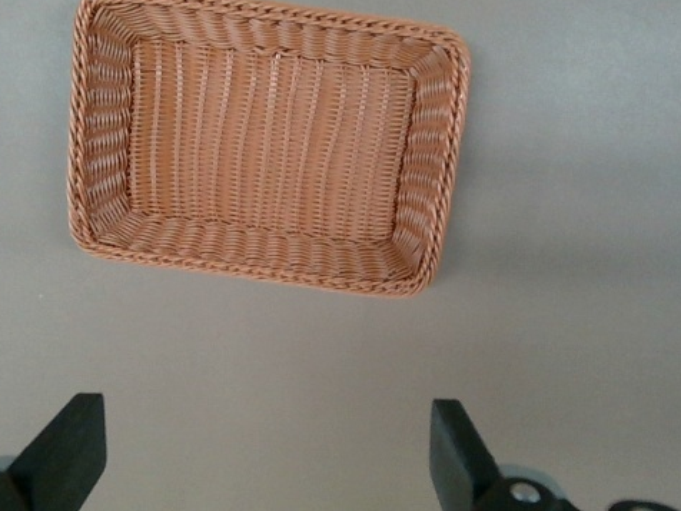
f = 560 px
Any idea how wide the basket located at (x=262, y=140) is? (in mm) I'd put it at 243 mm.
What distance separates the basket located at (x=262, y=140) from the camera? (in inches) Depth: 21.5 in.
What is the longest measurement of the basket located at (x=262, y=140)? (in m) 0.343 m.
